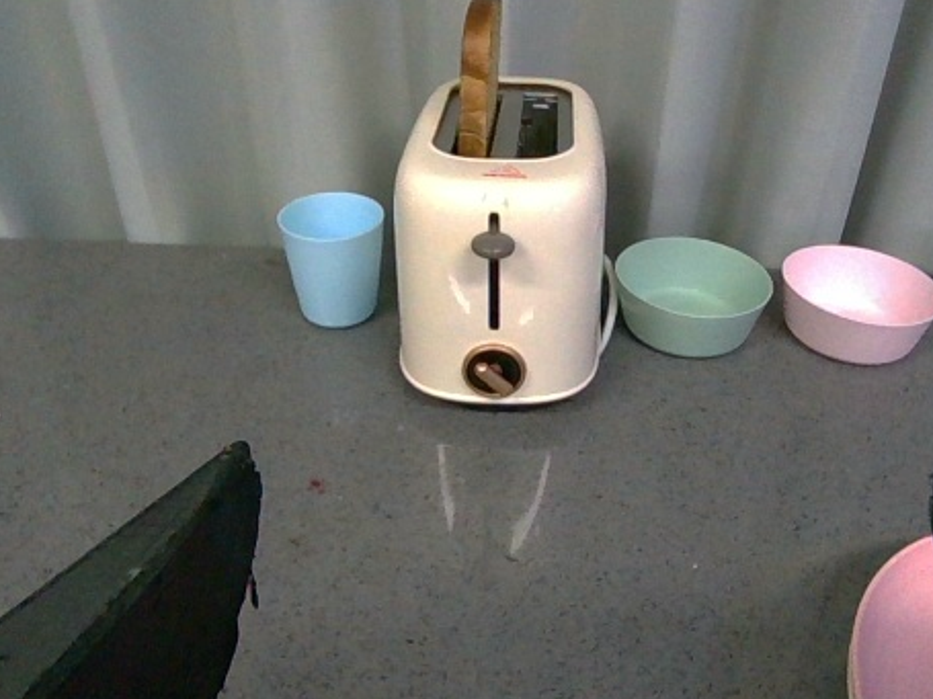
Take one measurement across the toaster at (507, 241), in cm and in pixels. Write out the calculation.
Actual size: about 12.4 cm
Edge pixels: (397, 246), (604, 237)
Apparent size = sqrt((604 - 397)^2 + (246 - 237)^2) = 207 px
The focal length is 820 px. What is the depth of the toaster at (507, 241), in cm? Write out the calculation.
Depth = focal length * actual size / apparent size = 820 * 12.4 / 207 = 49.1 cm
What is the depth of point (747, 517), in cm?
47.5
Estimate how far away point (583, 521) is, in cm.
46.7
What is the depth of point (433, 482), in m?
0.491
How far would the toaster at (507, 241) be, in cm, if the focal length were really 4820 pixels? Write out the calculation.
Depth = focal length * actual size / apparent size = 4820 * 12.4 / 207 = 288.7 cm
